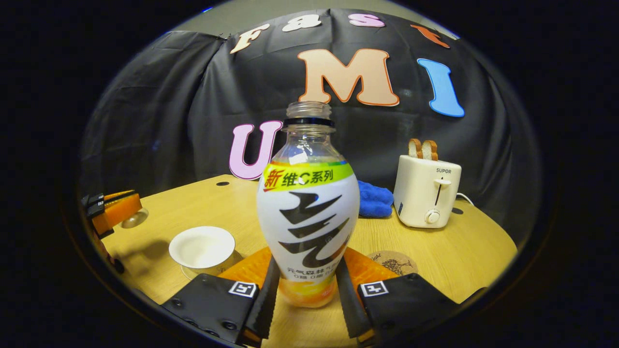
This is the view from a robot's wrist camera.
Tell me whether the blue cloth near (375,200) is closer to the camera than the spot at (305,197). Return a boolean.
false

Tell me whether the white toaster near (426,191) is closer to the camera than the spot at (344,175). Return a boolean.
false

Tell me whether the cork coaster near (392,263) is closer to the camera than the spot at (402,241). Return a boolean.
true

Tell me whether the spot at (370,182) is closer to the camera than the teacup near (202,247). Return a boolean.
false

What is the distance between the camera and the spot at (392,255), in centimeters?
Roughly 20.4 cm from the viewpoint.

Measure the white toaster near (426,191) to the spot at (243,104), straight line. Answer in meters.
The distance is about 0.922 m.

